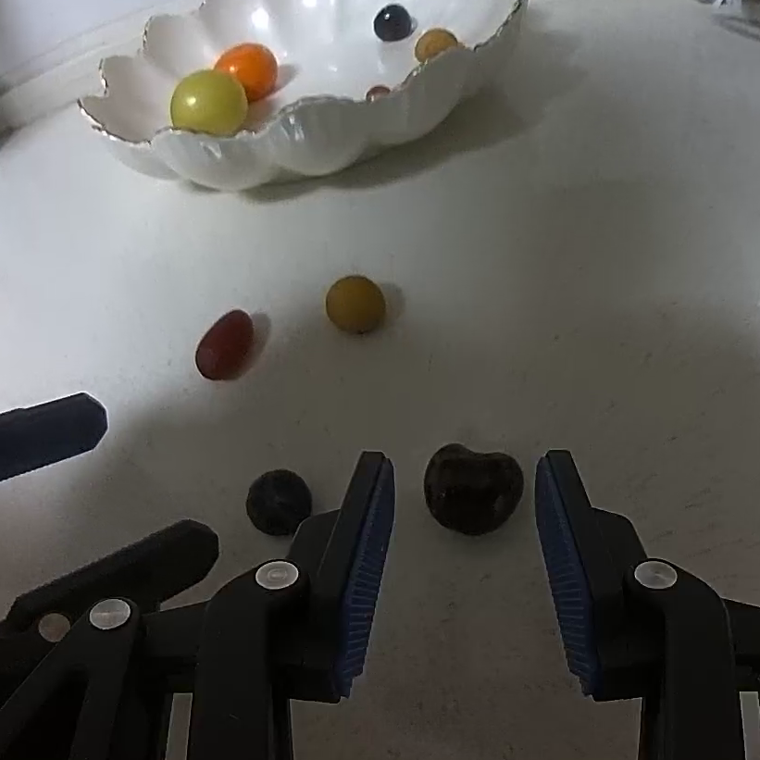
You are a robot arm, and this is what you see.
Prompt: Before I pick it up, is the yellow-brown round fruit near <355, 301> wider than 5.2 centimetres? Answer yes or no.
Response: No.

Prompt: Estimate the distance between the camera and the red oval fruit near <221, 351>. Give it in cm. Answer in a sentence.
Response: Measured from the camera, the red oval fruit near <221, 351> is 21.0 centimetres away.

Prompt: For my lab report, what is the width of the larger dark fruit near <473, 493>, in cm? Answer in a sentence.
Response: From the image, the width of the larger dark fruit near <473, 493> is estimated at 2.9 centimetres.

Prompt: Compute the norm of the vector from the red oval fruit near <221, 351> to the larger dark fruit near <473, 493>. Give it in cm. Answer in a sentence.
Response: The larger dark fruit near <473, 493> lies at a distance from the red oval fruit near <221, 351> of about 11.7 centimetres.

